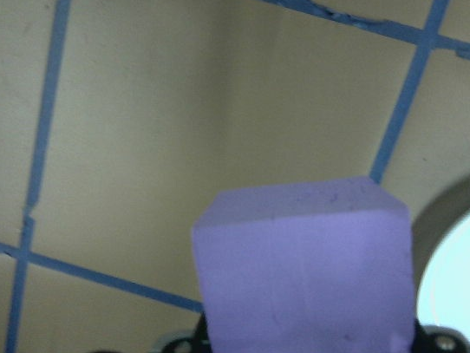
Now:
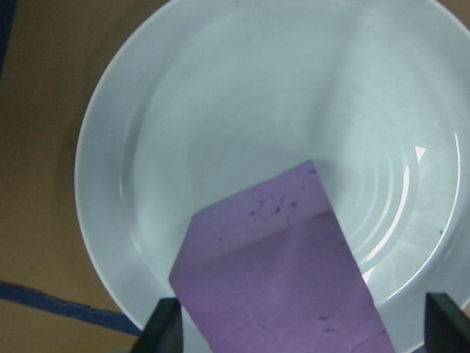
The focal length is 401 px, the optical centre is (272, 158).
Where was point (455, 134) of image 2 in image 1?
out of view
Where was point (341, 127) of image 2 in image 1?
out of view
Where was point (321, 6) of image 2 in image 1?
out of view
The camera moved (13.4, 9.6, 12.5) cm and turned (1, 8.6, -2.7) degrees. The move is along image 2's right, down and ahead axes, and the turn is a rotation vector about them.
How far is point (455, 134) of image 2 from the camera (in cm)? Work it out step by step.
Match in image 1: out of view, so can't triangulate
Depth by eye ≈ 18.6 cm
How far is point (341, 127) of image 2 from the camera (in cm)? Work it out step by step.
Match in image 1: out of view, so can't triangulate
Depth by eye ≈ 18.4 cm
